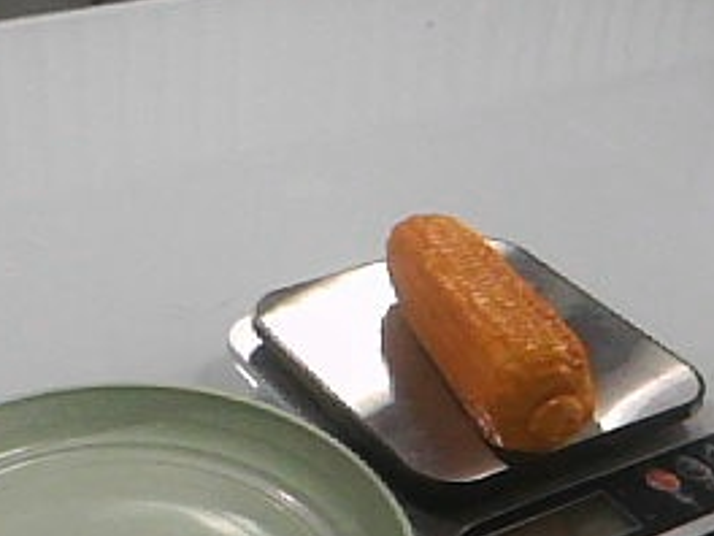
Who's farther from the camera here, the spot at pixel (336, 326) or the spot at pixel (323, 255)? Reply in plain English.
The spot at pixel (323, 255), I'd say.
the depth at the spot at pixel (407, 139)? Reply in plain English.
Estimated at 78.7 cm.
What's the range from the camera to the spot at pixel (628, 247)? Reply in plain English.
The camera is 68.4 cm from the spot at pixel (628, 247).
